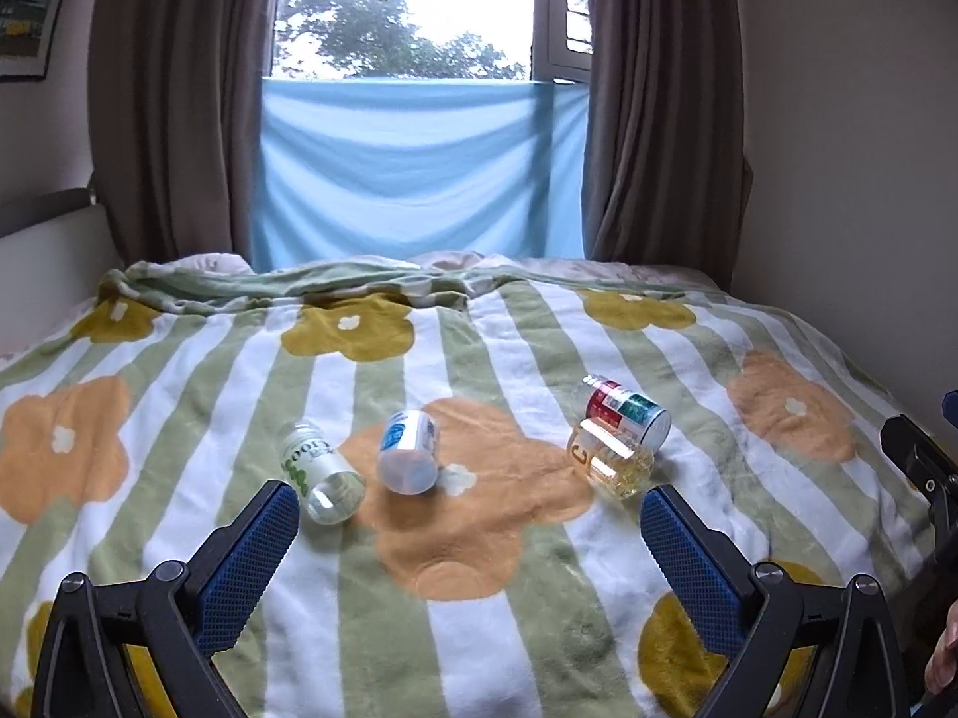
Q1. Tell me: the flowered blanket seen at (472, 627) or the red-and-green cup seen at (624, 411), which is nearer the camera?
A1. The flowered blanket.

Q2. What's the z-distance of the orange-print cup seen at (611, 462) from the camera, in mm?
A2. ~402 mm.

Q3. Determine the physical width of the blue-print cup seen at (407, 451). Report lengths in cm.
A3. ~5.7 cm.

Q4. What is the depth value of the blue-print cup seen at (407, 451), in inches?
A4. ~15.6 in.

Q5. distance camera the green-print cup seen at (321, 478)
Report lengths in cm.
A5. ~34.9 cm.

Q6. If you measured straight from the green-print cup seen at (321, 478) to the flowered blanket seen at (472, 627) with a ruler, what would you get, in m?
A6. ~0.188 m.

